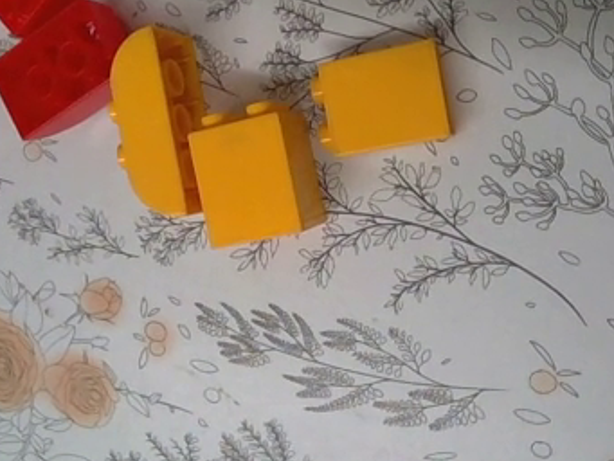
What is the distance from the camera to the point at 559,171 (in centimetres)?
22.6

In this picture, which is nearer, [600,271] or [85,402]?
[600,271]

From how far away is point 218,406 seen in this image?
10.55 inches

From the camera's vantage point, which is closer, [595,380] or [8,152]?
[595,380]

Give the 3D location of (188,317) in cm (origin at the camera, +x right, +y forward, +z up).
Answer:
(-4.5, 26.7, -3.3)

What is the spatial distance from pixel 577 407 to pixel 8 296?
220mm

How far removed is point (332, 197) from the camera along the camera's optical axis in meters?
0.247

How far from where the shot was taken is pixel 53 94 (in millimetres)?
248

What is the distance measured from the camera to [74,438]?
0.943ft

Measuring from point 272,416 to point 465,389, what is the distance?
0.071 metres

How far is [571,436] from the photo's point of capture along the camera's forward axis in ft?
0.769

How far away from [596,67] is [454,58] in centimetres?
4.4

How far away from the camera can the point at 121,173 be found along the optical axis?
26.8 centimetres

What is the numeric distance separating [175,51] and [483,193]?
0.118 metres

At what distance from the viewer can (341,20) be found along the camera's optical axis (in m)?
0.239

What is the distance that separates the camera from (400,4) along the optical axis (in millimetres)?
233

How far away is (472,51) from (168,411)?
0.174 m

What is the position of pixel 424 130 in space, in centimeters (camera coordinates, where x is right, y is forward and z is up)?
(3.7, 22.0, 3.2)

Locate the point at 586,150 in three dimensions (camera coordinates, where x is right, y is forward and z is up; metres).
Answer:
(0.089, 0.223, 0.026)

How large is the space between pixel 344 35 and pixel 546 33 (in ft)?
0.217

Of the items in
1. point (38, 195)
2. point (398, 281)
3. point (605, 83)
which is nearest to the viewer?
point (605, 83)

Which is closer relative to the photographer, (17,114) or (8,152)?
(17,114)

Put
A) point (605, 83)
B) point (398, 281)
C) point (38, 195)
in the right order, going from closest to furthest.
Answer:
point (605, 83) < point (398, 281) < point (38, 195)
